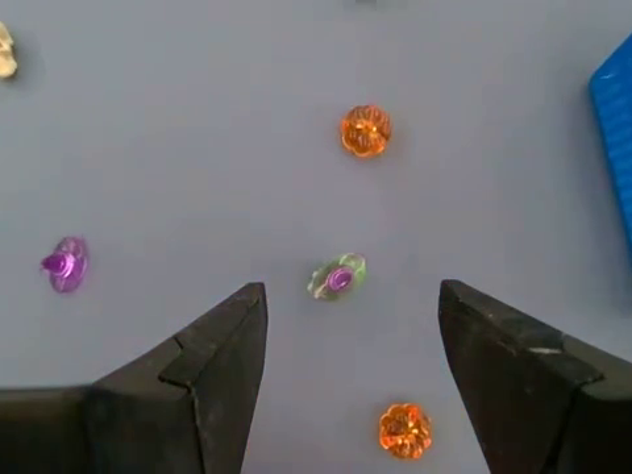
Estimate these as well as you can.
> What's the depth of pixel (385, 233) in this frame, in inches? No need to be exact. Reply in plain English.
Maybe 8 inches.
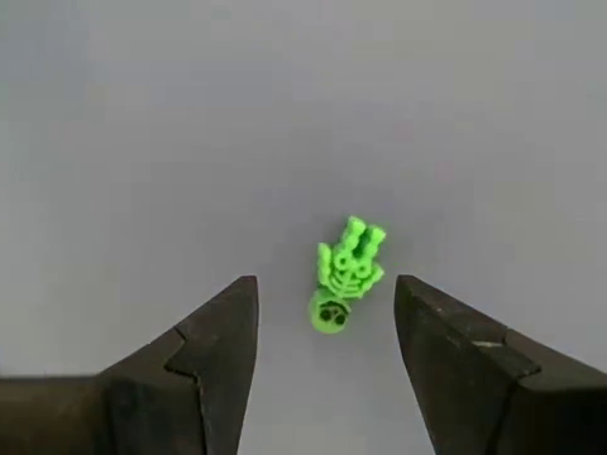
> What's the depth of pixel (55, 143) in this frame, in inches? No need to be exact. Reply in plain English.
Maybe 5 inches.
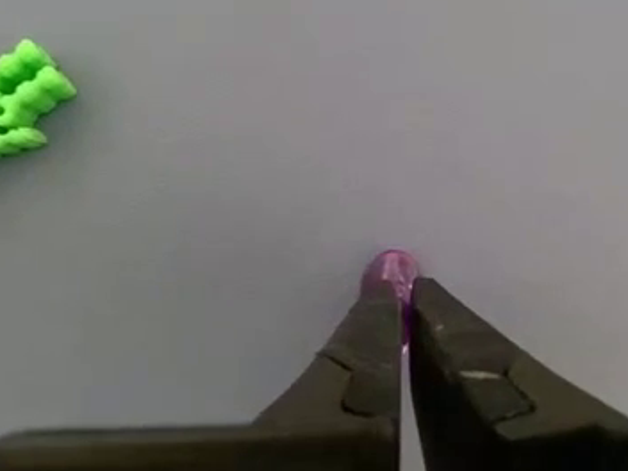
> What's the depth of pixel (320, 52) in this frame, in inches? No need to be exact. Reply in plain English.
Maybe 5 inches.
